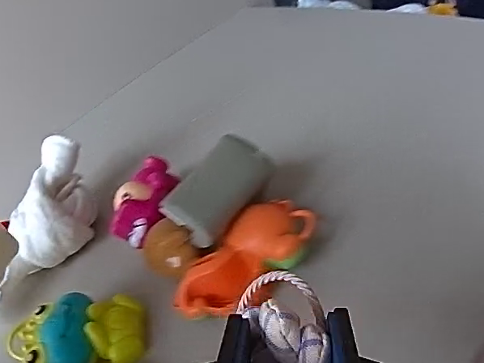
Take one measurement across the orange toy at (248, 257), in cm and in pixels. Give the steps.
Physical size ≈ 7.6 cm
Edge pixels: (190, 317), (297, 209)
Apparent size = √((297 - 190)² + (317 - 209)²) = 152 px
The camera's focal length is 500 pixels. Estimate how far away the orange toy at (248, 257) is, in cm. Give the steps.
Depth = focal length × physical size / apparent size = 500 × 7.6 / 152 = 25.0 cm
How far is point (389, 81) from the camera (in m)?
0.370
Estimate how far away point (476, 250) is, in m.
0.228
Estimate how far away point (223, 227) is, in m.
0.243
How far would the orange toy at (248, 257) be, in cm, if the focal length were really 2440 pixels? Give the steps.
Depth = focal length × physical size / apparent size = 2440 × 7.6 / 152 = 122.0 cm
